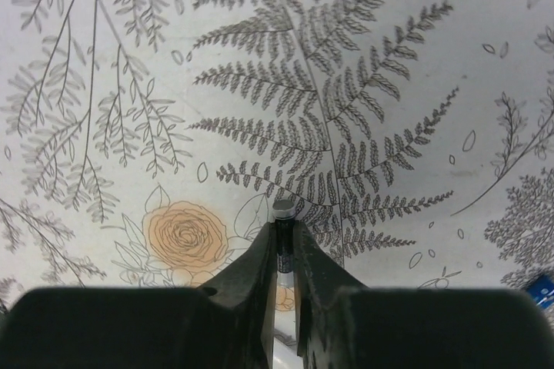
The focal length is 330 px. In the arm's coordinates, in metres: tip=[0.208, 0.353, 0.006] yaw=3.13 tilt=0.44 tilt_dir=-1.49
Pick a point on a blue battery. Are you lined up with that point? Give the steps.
Blue battery: at (543, 297)
Spot straight below the gripper: (285, 229)
Error right in the picture: about 0.032 m
Error up in the picture: about 0.055 m (measured in the arm's xy plane; from this camera angle, the point appears below the landing spot)
Picture right, in the arm's axes = (cos(yaw), sin(yaw)) = (cos(3.13), sin(3.13)) = (-1.000, 0.012)
Picture up, in the arm's axes = (-sin(yaw), cos(yaw)) = (-0.012, -1.000)
Move = error right * picture right + error up * picture up = 0.032 * (-1.000, 0.012) + 0.055 * (-0.012, -1.000) = (-0.033, -0.055) m
New position = tip + move = (0.208, 0.353) + (-0.033, -0.055) = (0.175, 0.298) m
Distance to move = sqrt((-0.033)^2 + (-0.055)^2) = 0.064 m
Lined up (within 0.02 m)? 0.064 >= 0.02, so no
